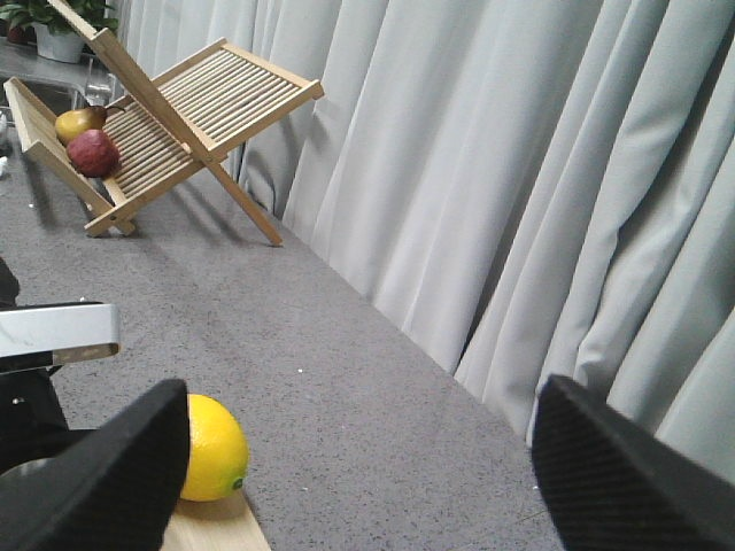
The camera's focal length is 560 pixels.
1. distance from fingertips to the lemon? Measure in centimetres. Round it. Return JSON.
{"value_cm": 29}
